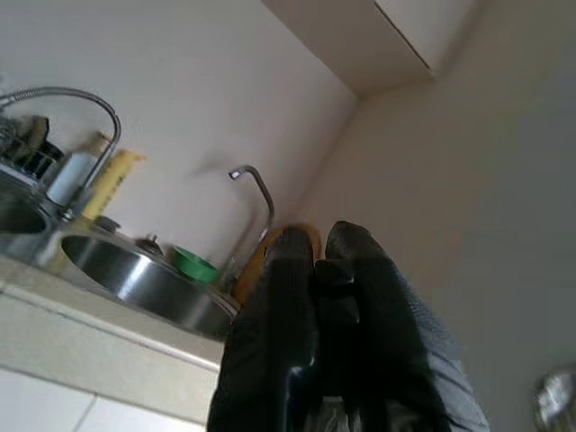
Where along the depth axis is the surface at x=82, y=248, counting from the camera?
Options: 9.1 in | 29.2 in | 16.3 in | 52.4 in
29.2 in

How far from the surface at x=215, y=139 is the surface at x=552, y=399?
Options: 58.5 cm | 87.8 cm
87.8 cm

